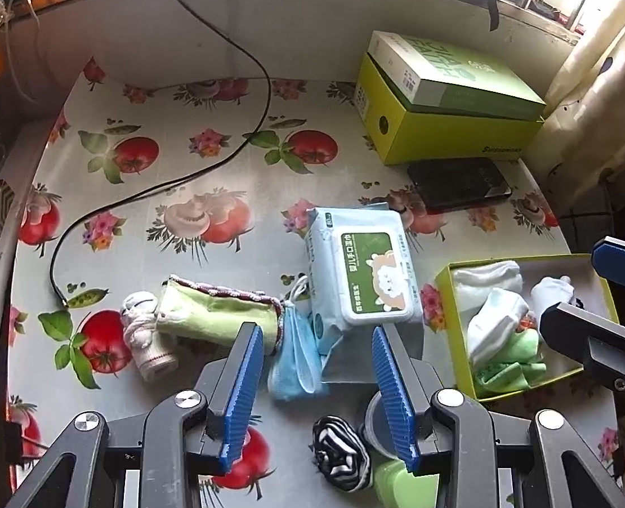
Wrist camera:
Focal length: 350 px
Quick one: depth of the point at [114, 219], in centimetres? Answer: 36.8 centimetres
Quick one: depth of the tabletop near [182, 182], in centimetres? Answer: 40.5 centimetres
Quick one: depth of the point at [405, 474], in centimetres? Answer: 23.0 centimetres
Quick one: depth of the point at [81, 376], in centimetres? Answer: 28.2 centimetres
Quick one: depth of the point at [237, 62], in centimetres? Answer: 47.1 centimetres
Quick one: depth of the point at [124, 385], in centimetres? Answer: 28.7 centimetres
